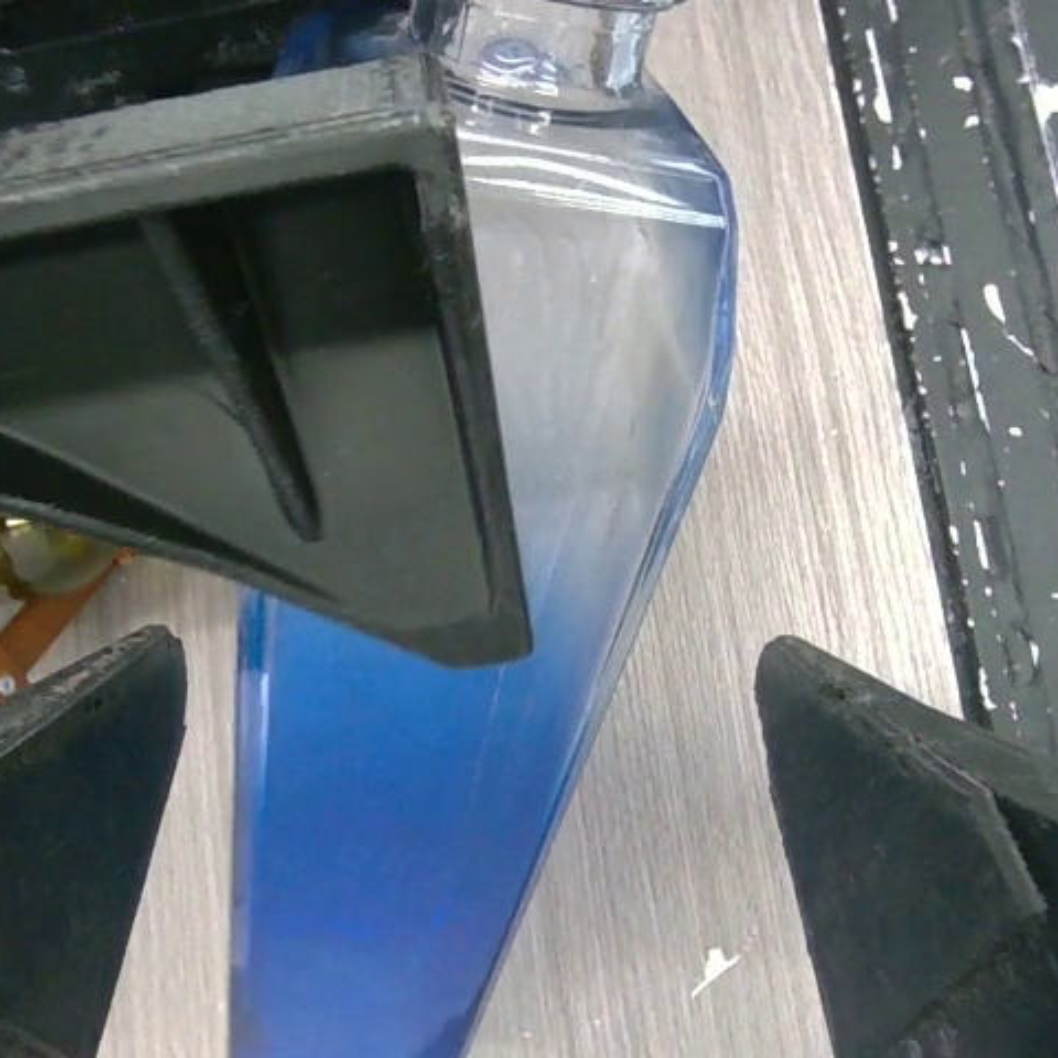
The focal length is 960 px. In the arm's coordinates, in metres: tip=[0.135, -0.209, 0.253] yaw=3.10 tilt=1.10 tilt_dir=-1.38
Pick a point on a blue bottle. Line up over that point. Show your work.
Blue bottle: pixel (402, 860)
Going straight down, the gripper lands at: (466, 648)
Offset right in the picture: about -0.022 m
Offset up in the picture: about -0.037 m
Picture right, in the arm's axes = (cos(yaw), sin(yaw)) = (cos(3.10), sin(3.10)) = (-0.999, 0.042)
Picture up, in the arm's axes = (-sin(yaw), cos(yaw)) = (-0.042, -0.999)
Move = offset right * picture right + offset up * picture up = -0.022 * (-0.999, 0.042) + (-0.037) * (-0.042, -0.999) = (0.024, 0.036) m
Goal = tip + move = (0.135, -0.209) + (0.024, 0.036) = (0.159, -0.173) m
Length of the move = sqrt(0.024^2 + 0.036^2) = 0.043 m
Already lined up (within 0.02 m)? 0.043 >= 0.02, so no
